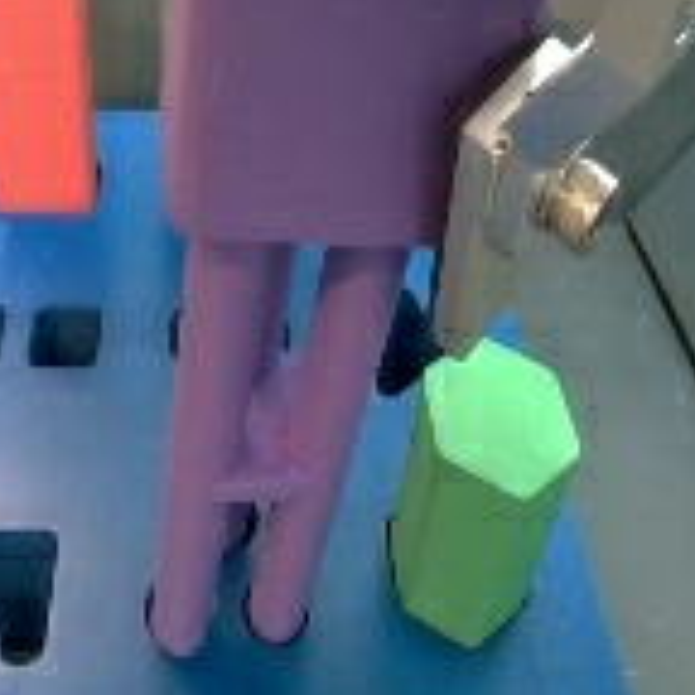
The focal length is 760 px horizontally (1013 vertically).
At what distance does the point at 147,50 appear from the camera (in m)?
0.36

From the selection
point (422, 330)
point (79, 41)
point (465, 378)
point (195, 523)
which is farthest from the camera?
point (422, 330)

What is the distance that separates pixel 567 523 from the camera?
9.44 inches

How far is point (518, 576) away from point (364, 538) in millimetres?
47

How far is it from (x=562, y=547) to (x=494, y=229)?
13.5 cm

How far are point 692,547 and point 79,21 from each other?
27.8cm

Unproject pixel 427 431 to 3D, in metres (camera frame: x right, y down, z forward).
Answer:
(0.020, 0.016, 0.191)

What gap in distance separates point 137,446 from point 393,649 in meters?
0.09

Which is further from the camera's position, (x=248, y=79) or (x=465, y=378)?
(x=465, y=378)

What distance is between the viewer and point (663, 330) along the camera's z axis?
0.38 m

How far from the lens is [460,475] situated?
0.594ft

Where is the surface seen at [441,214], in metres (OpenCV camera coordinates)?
(0.017, -0.018, 0.137)

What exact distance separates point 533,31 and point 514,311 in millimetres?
260

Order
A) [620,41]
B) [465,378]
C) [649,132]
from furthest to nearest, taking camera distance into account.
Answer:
[649,132] > [465,378] > [620,41]

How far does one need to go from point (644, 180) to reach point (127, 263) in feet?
0.94

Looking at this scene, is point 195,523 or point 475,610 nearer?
point 195,523

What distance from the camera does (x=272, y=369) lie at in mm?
190

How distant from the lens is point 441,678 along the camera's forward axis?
0.20 meters

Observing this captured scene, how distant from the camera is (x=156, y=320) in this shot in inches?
10.43

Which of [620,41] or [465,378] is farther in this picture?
[465,378]

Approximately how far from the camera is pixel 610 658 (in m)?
0.21

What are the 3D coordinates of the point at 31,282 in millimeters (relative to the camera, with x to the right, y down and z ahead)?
(-115, -18, 268)

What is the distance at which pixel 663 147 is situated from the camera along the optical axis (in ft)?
1.35
